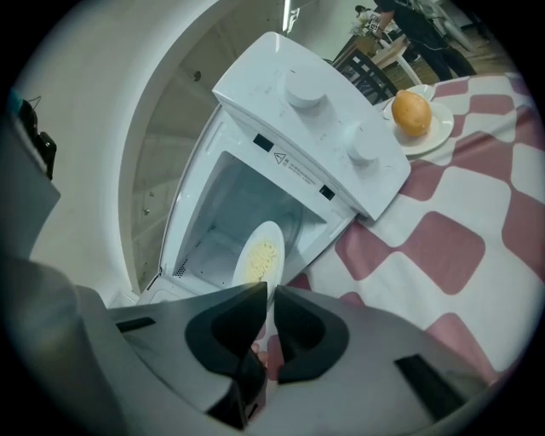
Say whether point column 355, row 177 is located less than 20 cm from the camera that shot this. yes
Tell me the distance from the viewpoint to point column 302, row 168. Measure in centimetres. approximately 13.9 cm
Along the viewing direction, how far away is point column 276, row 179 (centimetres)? approximately 14.7 cm
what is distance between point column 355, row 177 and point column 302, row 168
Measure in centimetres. approximately 5.7 cm
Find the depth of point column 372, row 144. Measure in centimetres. approximately 9.2 cm
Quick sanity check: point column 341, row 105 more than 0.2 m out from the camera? no
